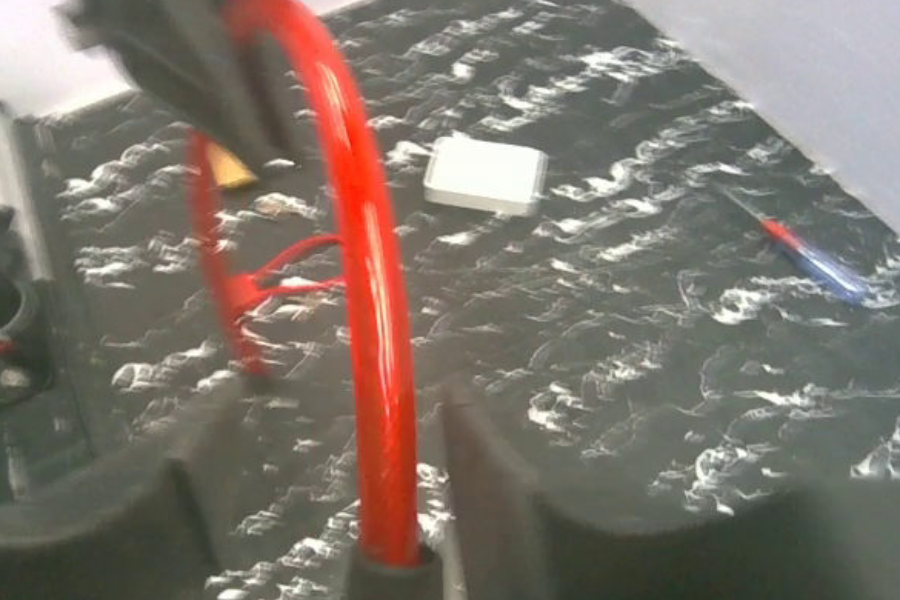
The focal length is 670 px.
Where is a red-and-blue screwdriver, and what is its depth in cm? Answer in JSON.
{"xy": [825, 268], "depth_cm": 58.3}
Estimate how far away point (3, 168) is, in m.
0.76
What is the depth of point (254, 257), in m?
0.66
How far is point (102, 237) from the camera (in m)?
0.69
